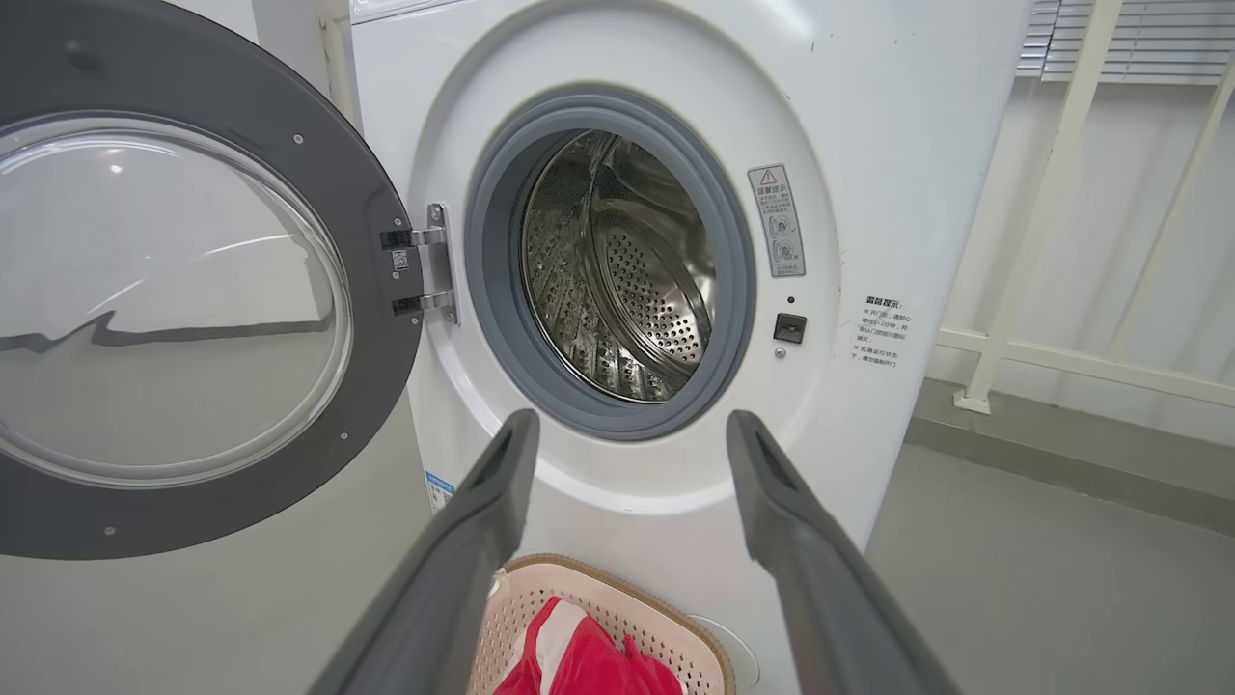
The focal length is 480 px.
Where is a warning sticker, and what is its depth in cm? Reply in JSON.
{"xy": [769, 180], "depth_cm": 34.2}
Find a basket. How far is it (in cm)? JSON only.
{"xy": [537, 577], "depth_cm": 58.6}
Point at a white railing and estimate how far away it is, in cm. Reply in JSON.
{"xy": [992, 344], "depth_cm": 105.9}
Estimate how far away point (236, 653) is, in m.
0.60
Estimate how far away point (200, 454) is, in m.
0.43
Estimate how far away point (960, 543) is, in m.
0.82
